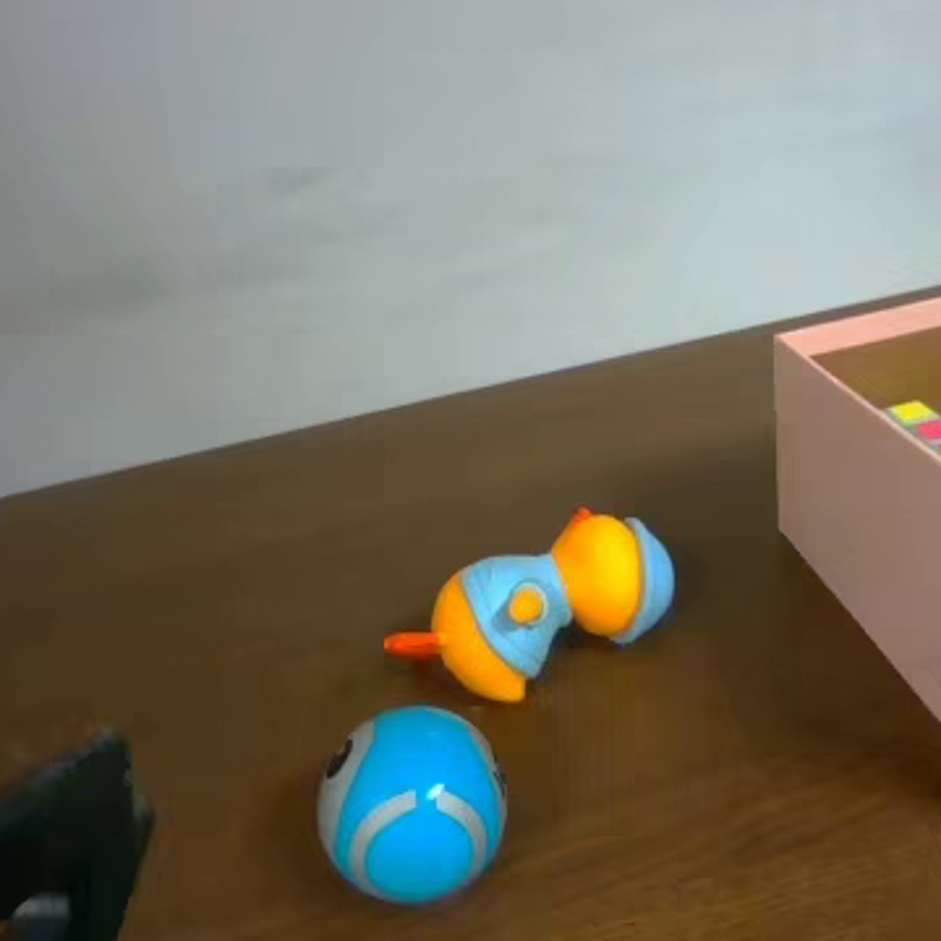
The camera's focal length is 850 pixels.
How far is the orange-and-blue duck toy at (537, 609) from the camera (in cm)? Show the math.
Actual size: about 9.9 cm
Edge pixels: (443, 659), (659, 546)
Size in pixels = sqrt((659 - 443)^2 + (659 - 546)^2) = 244 px
Depth = focal length * actual size / size in pixels = 850 * 9.9 / 244 = 34.5 cm
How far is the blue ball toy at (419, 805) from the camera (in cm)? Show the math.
Actual size: about 5.6 cm
Edge pixels: (320, 805), (503, 805)
Size in pixels = 503 - 320 = 183 px
Depth = focal length * actual size / size in pixels = 850 * 5.6 / 183 = 26.0 cm
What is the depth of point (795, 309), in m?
0.653
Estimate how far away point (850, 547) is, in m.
0.347
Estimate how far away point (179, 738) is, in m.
0.362
